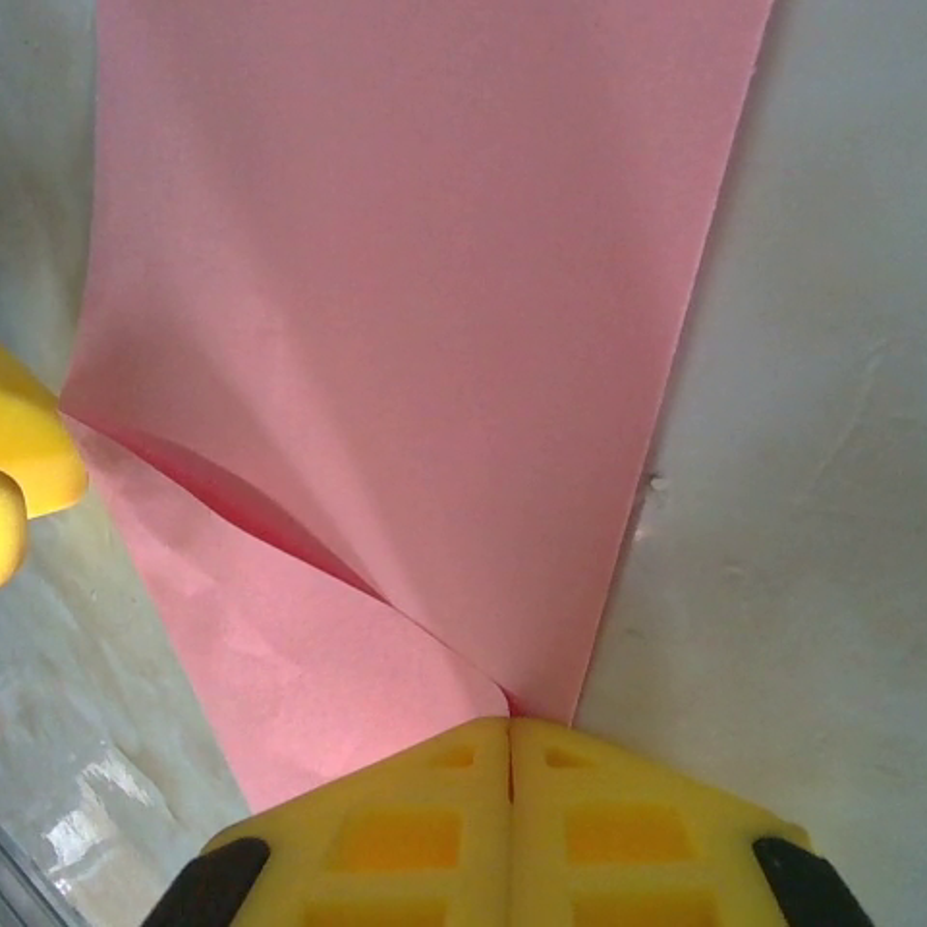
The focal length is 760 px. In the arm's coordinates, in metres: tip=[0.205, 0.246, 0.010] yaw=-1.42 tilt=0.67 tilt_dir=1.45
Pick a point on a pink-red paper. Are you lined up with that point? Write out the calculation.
Pink-red paper: pixel (396, 240)
Going straight down, the gripper lands at: (518, 749)
Offset right in the picture ≈ -0.016 m
Offset up in the picture ≈ 0.062 m
Picture right, in the arm's axes = (cos(yaw), sin(yaw)) = (cos(-1.42), sin(-1.42)) = (0.150, -0.989)
Picture up, in the arm's axes = (-sin(yaw), cos(yaw)) = (0.989, 0.150)
Move = offset right × picture right + offset up × picture up = -0.016 × (0.150, -0.989) + 0.062 × (0.989, 0.150) = (0.059, 0.025) m
New position = tip + move = (0.205, 0.246) + (0.059, 0.025) = (0.264, 0.271) m
Distance to move = √(0.059² + 0.025²) = 0.064 m
Lined up (within 0.02 m)? 0.064 ≥ 0.02, so no
